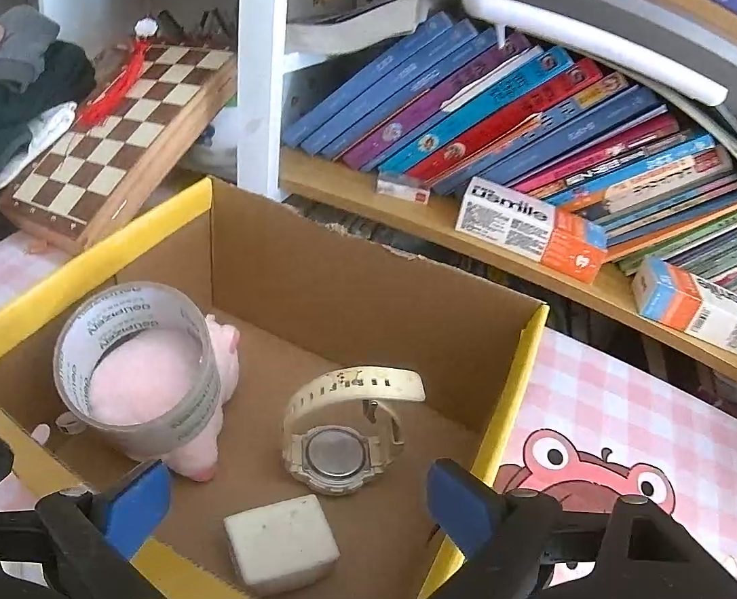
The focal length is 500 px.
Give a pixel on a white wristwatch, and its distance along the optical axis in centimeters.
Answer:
(336, 454), 29.3 centimeters

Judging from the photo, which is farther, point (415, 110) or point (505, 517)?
point (415, 110)

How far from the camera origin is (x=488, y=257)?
18.51 inches

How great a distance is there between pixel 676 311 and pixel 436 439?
278mm

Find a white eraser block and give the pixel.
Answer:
(283, 536)

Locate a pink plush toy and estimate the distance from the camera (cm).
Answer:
(150, 383), 24.7 cm

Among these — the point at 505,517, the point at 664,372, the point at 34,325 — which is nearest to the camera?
the point at 505,517

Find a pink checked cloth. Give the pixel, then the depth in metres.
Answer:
[653, 411], 0.395 metres

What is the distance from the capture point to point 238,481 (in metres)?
0.28

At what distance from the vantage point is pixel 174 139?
0.46 metres

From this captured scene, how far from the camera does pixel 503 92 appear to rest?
446 millimetres

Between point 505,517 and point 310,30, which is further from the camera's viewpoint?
point 310,30

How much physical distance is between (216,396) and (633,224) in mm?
429

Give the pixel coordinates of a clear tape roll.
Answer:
[137, 315]

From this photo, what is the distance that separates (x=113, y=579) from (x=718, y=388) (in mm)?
670

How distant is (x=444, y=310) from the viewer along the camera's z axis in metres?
0.30

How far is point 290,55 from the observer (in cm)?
44.8

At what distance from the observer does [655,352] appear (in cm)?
57.6

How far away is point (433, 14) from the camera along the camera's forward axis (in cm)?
43.5

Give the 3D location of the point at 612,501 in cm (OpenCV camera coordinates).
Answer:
(18.2, 13.9, 31.7)

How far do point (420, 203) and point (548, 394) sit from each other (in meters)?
0.23

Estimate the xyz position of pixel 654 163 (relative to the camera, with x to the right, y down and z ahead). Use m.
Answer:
(0.276, -0.133, 0.418)
